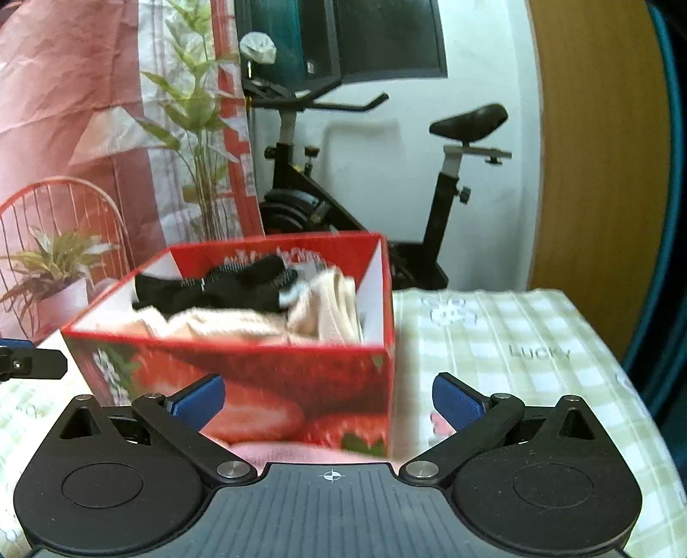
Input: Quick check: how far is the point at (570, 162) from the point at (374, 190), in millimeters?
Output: 904 mm
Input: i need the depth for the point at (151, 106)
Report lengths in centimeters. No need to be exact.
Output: 63 cm
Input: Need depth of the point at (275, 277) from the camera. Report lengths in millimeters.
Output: 285 mm
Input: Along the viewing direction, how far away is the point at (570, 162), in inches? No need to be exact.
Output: 17 in
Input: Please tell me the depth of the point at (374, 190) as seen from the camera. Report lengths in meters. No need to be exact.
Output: 1.27 m
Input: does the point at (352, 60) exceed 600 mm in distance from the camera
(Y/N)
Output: Y
